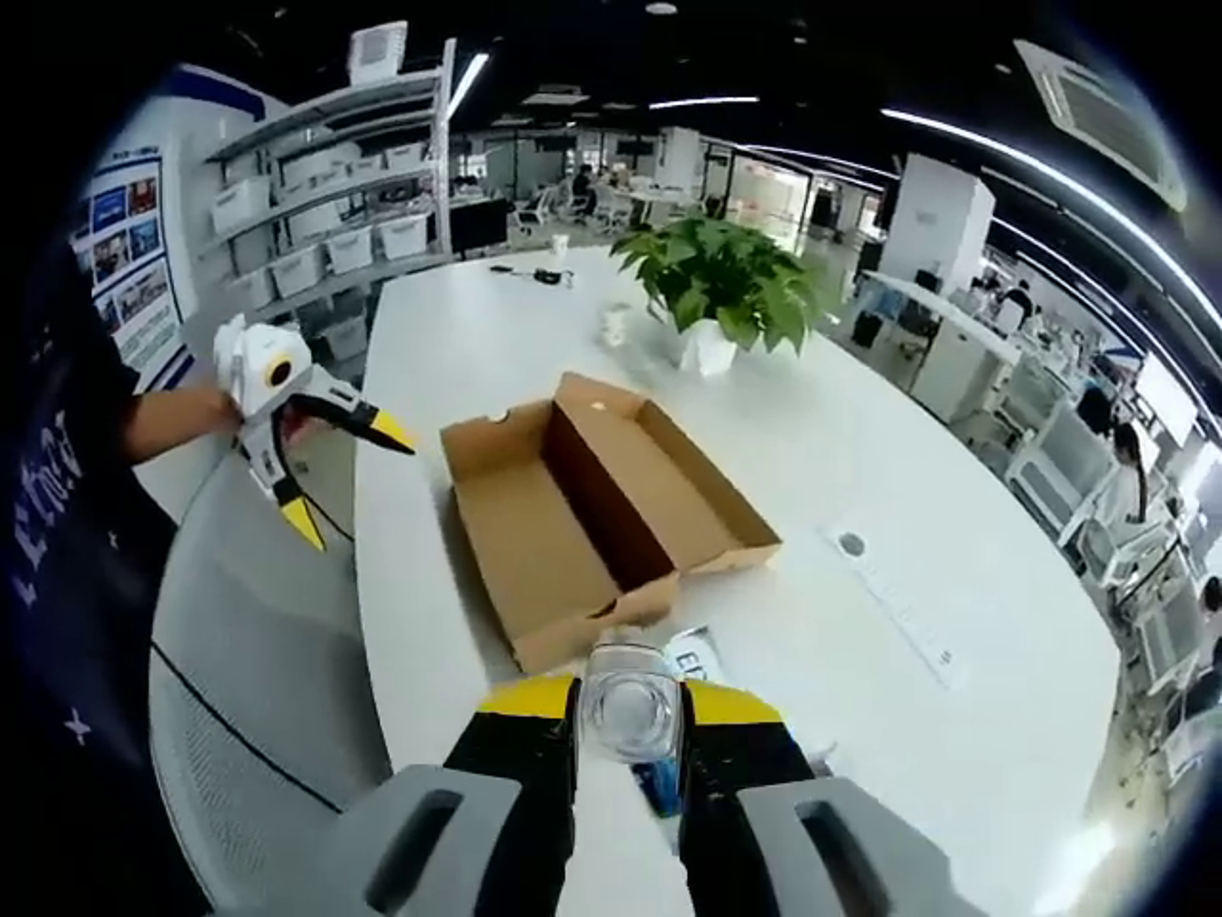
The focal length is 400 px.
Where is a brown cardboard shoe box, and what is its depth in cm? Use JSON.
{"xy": [587, 497], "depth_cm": 46.9}
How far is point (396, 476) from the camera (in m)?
0.503
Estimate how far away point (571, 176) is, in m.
4.726
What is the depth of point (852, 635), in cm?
39.8
